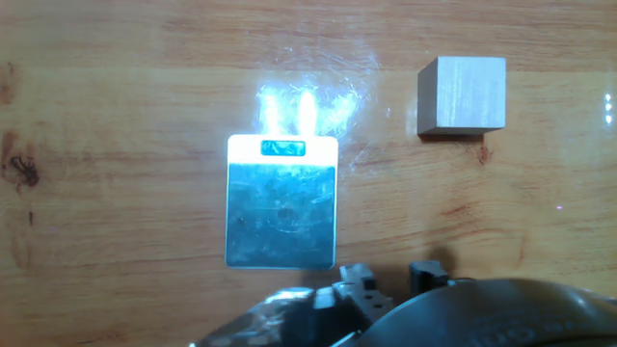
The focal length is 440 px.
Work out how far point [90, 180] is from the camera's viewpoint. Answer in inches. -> 16.6in
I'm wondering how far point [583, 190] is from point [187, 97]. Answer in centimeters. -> 39.9cm
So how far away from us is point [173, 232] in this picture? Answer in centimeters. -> 42.4cm
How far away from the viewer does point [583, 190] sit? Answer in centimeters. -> 43.1cm
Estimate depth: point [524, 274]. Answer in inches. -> 16.9in
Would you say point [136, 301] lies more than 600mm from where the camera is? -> nope
